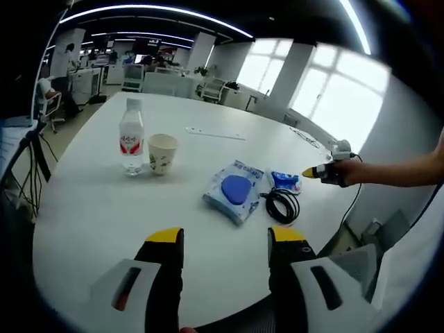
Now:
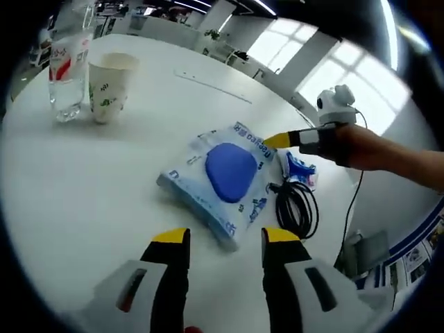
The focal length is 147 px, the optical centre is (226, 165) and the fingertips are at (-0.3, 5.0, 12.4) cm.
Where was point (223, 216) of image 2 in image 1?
[234, 210]
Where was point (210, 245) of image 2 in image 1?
[228, 225]
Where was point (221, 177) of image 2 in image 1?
[231, 194]
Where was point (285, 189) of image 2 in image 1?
[272, 195]
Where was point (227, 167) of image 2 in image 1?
[233, 188]
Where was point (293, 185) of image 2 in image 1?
[278, 192]
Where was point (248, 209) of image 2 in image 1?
[247, 207]
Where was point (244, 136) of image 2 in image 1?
[241, 168]
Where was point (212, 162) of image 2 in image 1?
[225, 187]
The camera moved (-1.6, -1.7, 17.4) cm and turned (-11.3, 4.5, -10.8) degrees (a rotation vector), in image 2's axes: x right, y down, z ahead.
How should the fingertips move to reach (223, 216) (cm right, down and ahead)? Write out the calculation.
Same point in image 1: (234, 210)
Lens distortion: small
Without the rotation = (234, 210) rotated by (11.3, -4.5, 10.8) degrees = (217, 179)
Parallax in y = 179 − 216 = -37 px
Pixels from centre = 179 − 165 = 14 px
Depth = (focal length × move down − pixels from centre × move ahead) / parallax = (147 × (-1.7) − 14 × 17.4) / (-37) = (-249.9 − 243.6) / (-37) = -493.5 / (-37) = 13.3 cm
Right of the camera ≈ -0.3 cm
Down from the camera ≈ 4.8 cm
Offset = (right, down, depth) − fingertips = (-0.3, 4.8, 13.3) − (-0.3, 5.0, 12.4) = (0.0, -0.2, 0.9) cm
Between the fingers? maybe
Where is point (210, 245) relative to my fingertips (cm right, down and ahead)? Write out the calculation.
Same point in image 1: (228, 225)
Lens distortion: large, but it mostly cancels out here
Without the rotation = (228, 225) rotated by (11.3, -4.5, 10.8) degrees = (209, 192)
Parallax in y = 192 − 245 = -53 px
Pixels from centre = 192 − 165 = 27 px
Depth = (focal length × move down − pixels from centre × move ahead) / parallax = (147 × (-1.7) − 27 × 17.4) / (-53) = (-249.9 − 469.8) / (-53) = -719.7 / (-53) = 13.6 cm
Right of the camera ≈ -1.7 cm
Down from the camera ≈ 8.3 cm
Offset = (right, down, depth) − fingertips = (-1.7, 8.3, 13.6) − (-0.3, 5.0, 12.4) = (-1.4, 3.3, 1.2) cm
Between the fingers? no
